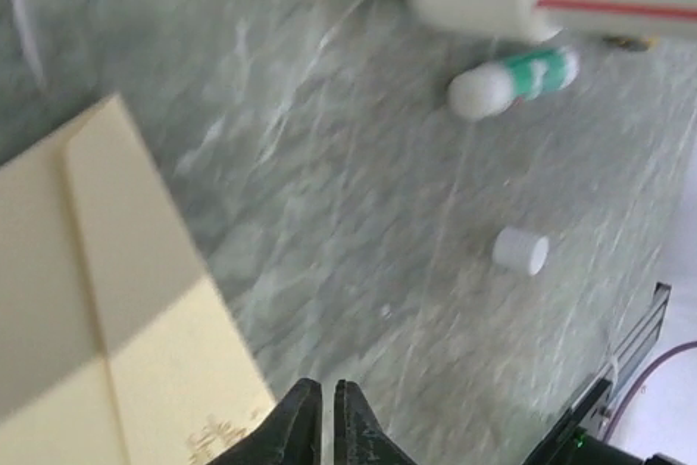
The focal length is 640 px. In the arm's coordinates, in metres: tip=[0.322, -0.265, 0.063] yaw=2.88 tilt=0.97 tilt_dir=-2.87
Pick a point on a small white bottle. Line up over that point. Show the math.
Small white bottle: pixel (512, 80)
Going straight down, the gripper lands at: (189, 327)
Offset right in the image ≈ 0.140 m
Offset up in the image ≈ 0.056 m
Image right, in the arm's axes = (cos(yaw), sin(yaw)) = (cos(2.88), sin(2.88)) = (-0.966, 0.259)
Image up, in the arm's axes = (-sin(yaw), cos(yaw)) = (-0.259, -0.966)
Move = offset right · image right + offset up · image up = 0.140 · (-0.966, 0.259) + 0.056 · (-0.259, -0.966) = (-0.150, -0.018) m
Target = tip + move = (0.322, -0.265) + (-0.150, -0.018) = (0.172, -0.283) m
Length of the move = √((-0.150)² + (-0.018)²) = 0.151 m
Lined up to begin with (within 0.02 m)? 0.151 ≥ 0.02, so no
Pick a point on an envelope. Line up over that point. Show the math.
Envelope: pixel (13, 359)
Going straight down, the gripper lands at: (189, 327)
Offset right in the image ≈ -0.047 m
Offset up in the image ≈ 0.011 m, after correcting for the viewing angle (in raw pixels, the point is below the landing spot)
Image right, in the arm's axes = (cos(yaw), sin(yaw)) = (cos(2.88), sin(2.88)) = (-0.966, 0.259)
Image up, in the arm's axes = (-sin(yaw), cos(yaw)) = (-0.259, -0.966)
Move = offset right · image right + offset up · image up = -0.047 · (-0.966, 0.259) + 0.011 · (-0.259, -0.966) = (0.043, -0.023) m
Target = tip + move = (0.322, -0.265) + (0.043, -0.023) = (0.365, -0.288) m
Length of the move = √(0.043² + (-0.023)²) = 0.049 m
Lined up to begin with (within 0.02 m)? 0.049 ≥ 0.02, so no
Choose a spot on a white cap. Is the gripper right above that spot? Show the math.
White cap: pixel (521, 249)
Going straight down, the gripper lands at: (189, 327)
Offset right in the image ≈ 0.186 m
Offset up in the image ≈ -0.026 m, after correcting for the viewing angle (in raw pixels, the point is above the landing spot)
Image right, in the arm's axes = (cos(yaw), sin(yaw)) = (cos(2.88), sin(2.88)) = (-0.966, 0.259)
Image up, in the arm's axes = (-sin(yaw), cos(yaw)) = (-0.259, -0.966)
Move = offset right · image right + offset up · image up = 0.186 · (-0.966, 0.259) + (-0.026) · (-0.259, -0.966) = (-0.173, 0.073) m
Target = tip + move = (0.322, -0.265) + (-0.173, 0.073) = (0.149, -0.192) m
Length of the move = √((-0.173)² + 0.073²) = 0.188 m
Lined up (within 0.02 m)? 0.188 ≥ 0.02, so no
